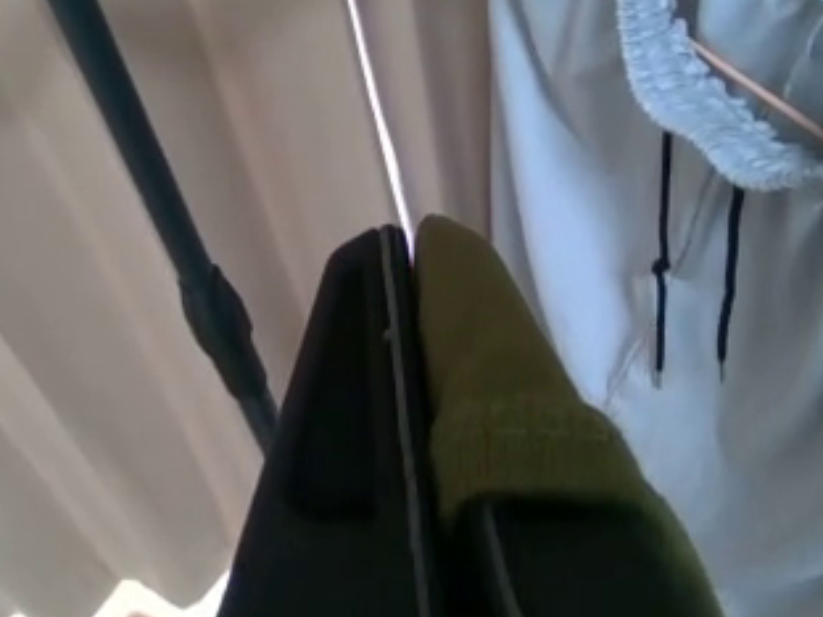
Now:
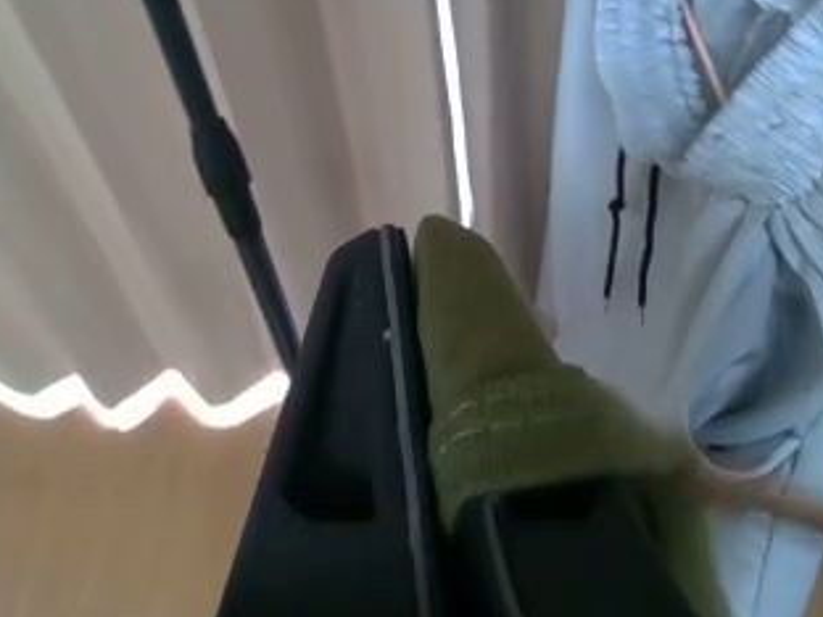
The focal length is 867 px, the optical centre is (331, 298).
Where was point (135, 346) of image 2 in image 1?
[86, 565]
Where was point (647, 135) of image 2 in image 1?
[752, 165]
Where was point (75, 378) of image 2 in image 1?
out of view
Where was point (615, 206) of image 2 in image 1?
[659, 268]
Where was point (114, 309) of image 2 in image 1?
[57, 525]
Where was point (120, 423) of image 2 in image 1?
out of view
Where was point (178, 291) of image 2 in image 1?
[128, 486]
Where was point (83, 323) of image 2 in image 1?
[22, 549]
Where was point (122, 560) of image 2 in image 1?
out of view
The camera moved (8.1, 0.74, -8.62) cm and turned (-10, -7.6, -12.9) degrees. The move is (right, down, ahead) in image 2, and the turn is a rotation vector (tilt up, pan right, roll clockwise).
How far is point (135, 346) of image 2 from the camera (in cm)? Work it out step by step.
Same point in image 1: (86, 565)
Lens distortion: small
Without the rotation = (86, 565) rotated by (10, 7.6, 12.9) degrees = (178, 357)
Disparity in x = 178 - 135 = 43 px
Pixels from centre = 178 - 331 = -153 px
Depth = (focal length * move right - pixels from centre * move ahead) / disparity = (867 * 8.1 - (-153) * (-8.62)) / 43 = (7022.7 - 1318.86) / 43 = 5703.84 / 43 = 132.6 cm
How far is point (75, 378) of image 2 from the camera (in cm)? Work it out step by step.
Same point in image 1: out of view, so can't triangulate
Depth ~ 143.3 cm
